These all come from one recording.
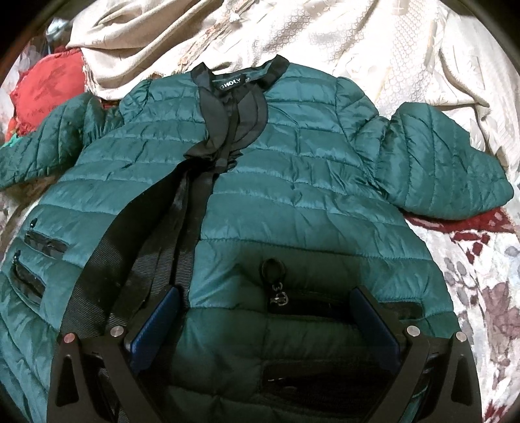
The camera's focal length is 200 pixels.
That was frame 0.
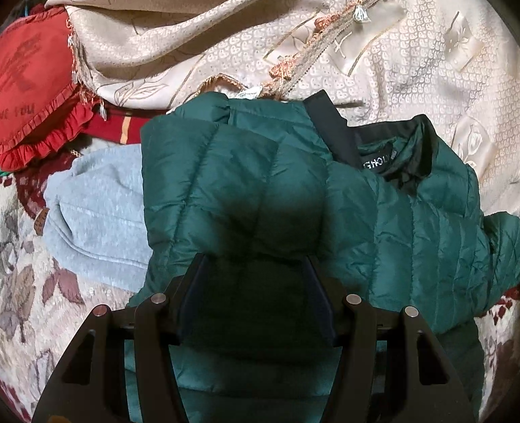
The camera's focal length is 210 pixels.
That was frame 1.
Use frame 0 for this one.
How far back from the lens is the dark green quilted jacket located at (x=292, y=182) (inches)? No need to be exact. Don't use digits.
eight inches

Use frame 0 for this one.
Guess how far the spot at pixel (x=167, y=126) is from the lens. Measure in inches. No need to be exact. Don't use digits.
nine inches

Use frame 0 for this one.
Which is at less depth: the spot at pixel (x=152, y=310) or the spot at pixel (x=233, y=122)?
the spot at pixel (x=152, y=310)

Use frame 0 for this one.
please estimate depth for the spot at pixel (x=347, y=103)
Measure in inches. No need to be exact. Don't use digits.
nine inches

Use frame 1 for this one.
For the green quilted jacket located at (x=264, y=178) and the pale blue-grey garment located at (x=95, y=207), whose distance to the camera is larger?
the pale blue-grey garment

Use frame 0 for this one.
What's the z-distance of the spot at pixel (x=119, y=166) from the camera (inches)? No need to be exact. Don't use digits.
seven inches

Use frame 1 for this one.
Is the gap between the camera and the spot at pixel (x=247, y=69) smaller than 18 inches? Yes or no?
yes

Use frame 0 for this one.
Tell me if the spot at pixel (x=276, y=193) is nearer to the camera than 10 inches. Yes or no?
yes

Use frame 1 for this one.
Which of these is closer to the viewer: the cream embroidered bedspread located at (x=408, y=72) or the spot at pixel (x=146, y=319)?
the spot at pixel (x=146, y=319)

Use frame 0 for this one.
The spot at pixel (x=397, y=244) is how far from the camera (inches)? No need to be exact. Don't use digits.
six inches

